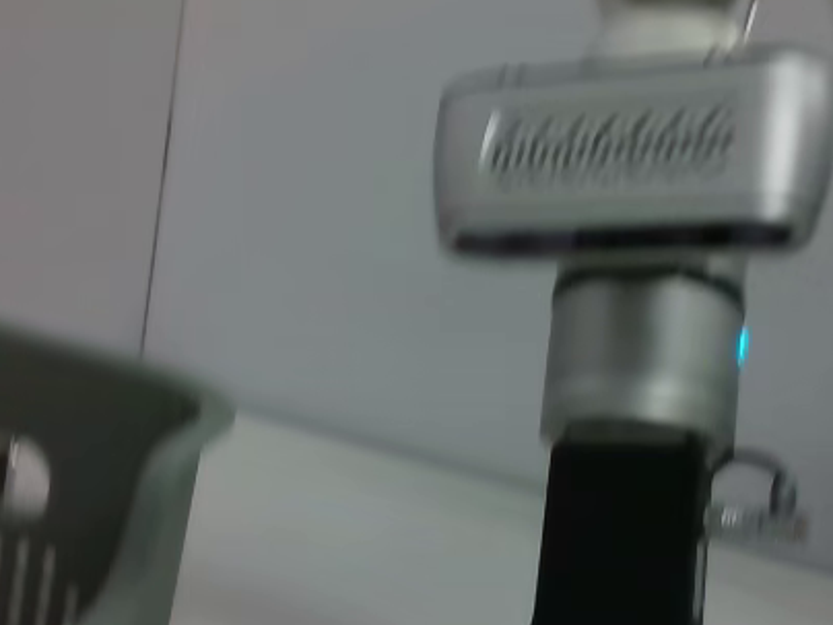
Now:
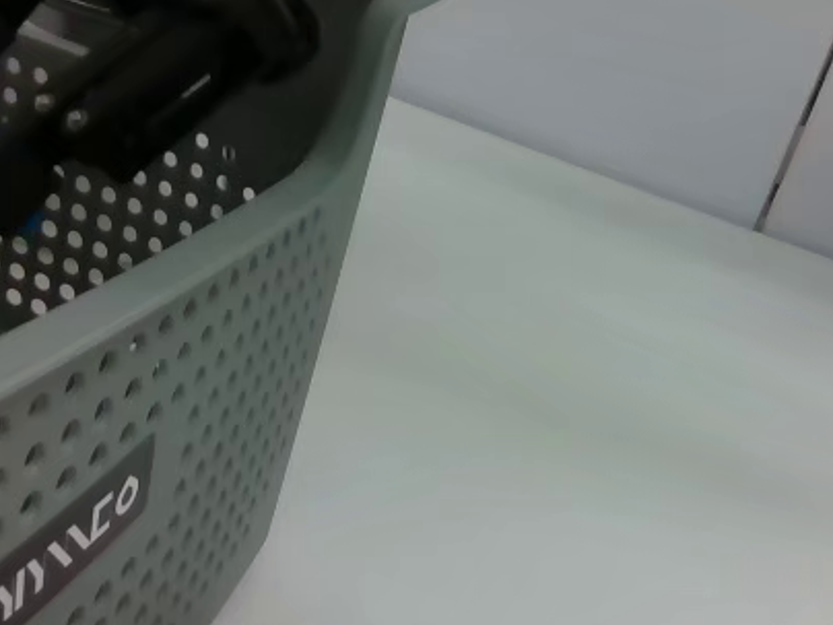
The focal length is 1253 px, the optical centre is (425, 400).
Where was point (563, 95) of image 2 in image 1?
[420, 403]
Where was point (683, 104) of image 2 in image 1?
[531, 402]
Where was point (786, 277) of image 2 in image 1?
hidden
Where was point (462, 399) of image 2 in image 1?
out of view
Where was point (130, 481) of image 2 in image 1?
out of view
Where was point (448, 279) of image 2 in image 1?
[311, 611]
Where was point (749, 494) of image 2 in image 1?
out of view
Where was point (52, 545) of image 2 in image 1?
out of view
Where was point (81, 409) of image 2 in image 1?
out of view
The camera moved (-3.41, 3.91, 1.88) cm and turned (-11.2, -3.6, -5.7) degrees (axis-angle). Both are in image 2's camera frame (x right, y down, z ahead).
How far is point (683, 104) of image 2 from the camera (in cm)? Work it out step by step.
Same point in image 1: (531, 402)
Lens distortion: small
Without the rotation = (531, 402) rotated by (11.2, 3.6, 5.7) degrees = (625, 168)
Parallax in y = 168 - 104 = 64 px
Pixels from centre = 168 - 400 = -232 px
Depth = (focal length * move down - pixels from centre * move ahead) / parallax = (1253 * 3.91 - (-232) * 1.88) / 64 = (4899.23 - (-436.16)) / 64 = 5335.39 / 64 = 83.4 cm
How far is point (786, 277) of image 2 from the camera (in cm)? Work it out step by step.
Same point in image 1: hidden, so can't triangulate
Estimated depth ~ 77.2 cm
